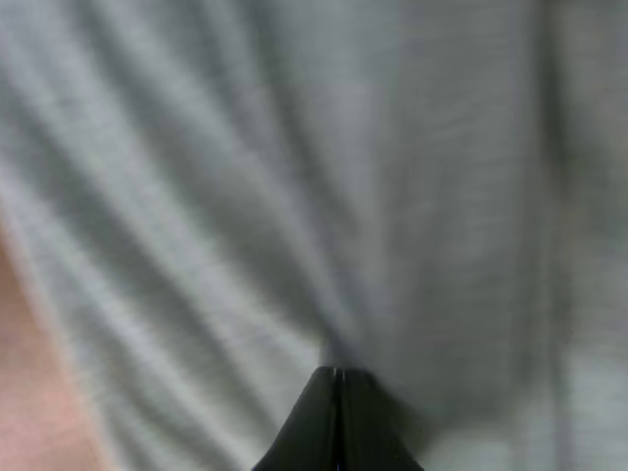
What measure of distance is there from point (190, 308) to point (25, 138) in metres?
0.051

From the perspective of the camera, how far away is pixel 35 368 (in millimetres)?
111

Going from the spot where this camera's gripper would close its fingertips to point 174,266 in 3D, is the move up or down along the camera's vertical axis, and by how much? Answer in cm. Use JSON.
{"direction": "up", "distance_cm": 2.8}

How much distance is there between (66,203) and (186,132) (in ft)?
0.108

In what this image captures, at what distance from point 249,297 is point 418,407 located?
45 mm

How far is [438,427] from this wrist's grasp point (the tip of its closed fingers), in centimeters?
2.6

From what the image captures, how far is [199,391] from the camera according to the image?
0.333 ft

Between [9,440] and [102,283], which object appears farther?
[9,440]

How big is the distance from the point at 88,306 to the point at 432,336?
3.08 inches

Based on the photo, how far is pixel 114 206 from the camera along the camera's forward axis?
95 millimetres

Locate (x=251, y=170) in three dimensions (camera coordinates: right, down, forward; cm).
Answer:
(-1.3, -1.3, 8.8)

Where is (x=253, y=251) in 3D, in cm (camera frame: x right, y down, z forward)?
(-1.3, 0.3, 9.2)

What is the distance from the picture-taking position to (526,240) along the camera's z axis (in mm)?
82

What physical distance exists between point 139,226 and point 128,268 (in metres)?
0.010

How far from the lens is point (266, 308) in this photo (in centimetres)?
9.5

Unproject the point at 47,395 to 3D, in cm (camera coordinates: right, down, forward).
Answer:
(-6.9, 4.2, 11.3)

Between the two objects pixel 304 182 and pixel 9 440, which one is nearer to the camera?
pixel 304 182

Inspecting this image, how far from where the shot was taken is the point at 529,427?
0.309 feet

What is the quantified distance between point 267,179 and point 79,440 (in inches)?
3.51

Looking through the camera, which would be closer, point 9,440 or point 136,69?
point 136,69

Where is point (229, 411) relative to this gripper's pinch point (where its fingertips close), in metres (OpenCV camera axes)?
(-0.025, 0.007, 0.007)

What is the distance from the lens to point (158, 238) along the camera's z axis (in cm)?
9.5

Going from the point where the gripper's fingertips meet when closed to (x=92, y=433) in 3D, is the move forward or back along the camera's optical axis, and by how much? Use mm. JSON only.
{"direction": "forward", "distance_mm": 19}

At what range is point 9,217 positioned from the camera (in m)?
0.099

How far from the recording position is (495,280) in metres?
0.085
